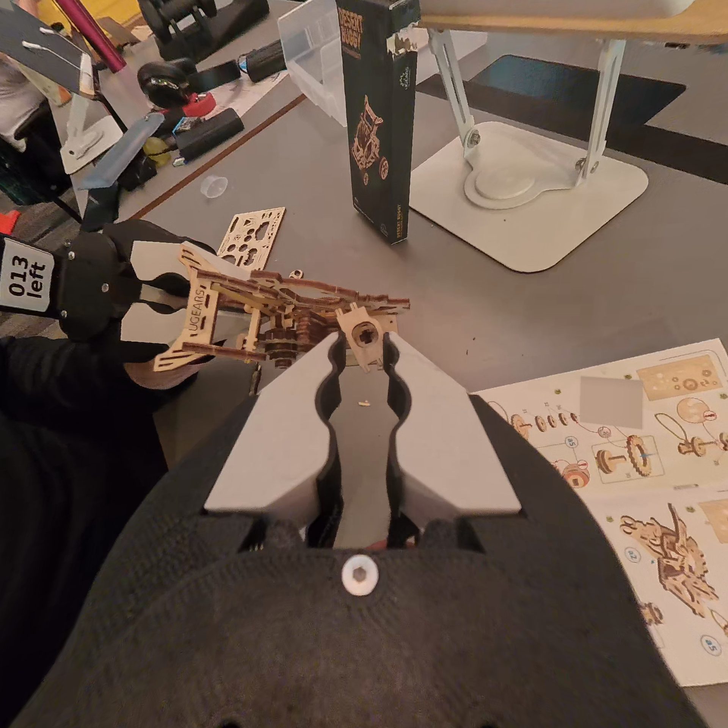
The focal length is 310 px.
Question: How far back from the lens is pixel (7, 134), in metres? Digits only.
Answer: 1.398

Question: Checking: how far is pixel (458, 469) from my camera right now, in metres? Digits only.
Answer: 0.071

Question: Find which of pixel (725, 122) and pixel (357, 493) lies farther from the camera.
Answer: pixel (725, 122)

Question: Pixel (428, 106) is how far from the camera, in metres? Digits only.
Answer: 0.460

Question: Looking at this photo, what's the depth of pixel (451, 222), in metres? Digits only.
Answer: 0.343

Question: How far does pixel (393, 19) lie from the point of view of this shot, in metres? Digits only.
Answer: 0.203

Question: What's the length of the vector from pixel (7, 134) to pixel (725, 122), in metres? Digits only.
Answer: 2.411

